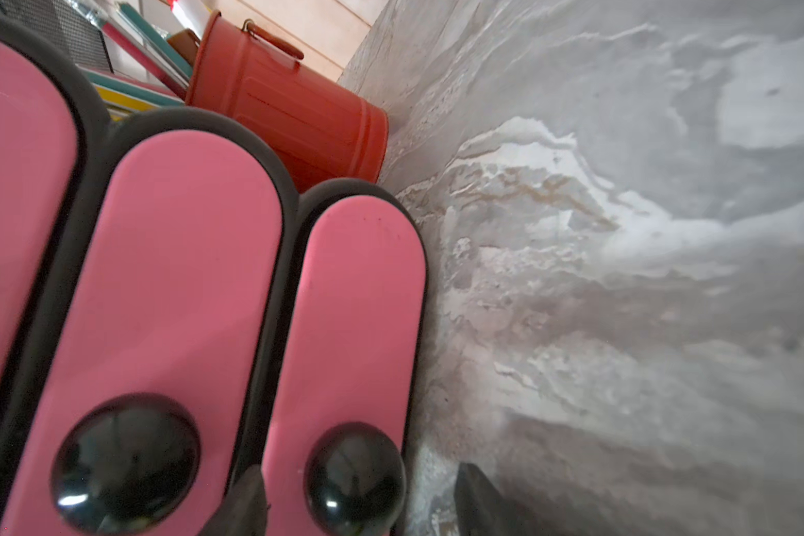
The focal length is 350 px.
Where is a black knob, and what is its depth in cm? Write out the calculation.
Pixel: (355, 468)
Edges: (304, 483), (405, 483)
Size in pixels = 405 - 304 = 101 px
True size: about 3.1 cm
Distance from the camera = focal length * true size / size in pixels = 350 * 3.1 / 101 = 10.7 cm
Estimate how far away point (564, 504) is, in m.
0.084
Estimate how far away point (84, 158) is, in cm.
9.8
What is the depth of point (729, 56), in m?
0.075
